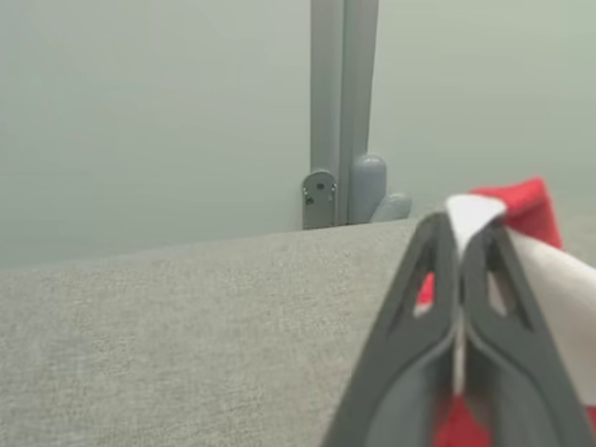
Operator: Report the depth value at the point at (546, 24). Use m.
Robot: Approximately 0.684 metres.
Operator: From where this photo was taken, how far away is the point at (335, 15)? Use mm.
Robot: Close to 634 millimetres.
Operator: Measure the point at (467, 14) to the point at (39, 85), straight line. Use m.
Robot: Roughly 0.411 metres in a straight line.
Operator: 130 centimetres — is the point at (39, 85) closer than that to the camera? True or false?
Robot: True.
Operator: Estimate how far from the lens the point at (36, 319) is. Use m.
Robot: The point at (36, 319) sits about 0.356 metres away.
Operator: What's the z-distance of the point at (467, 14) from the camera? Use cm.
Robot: Its depth is about 66.4 centimetres.
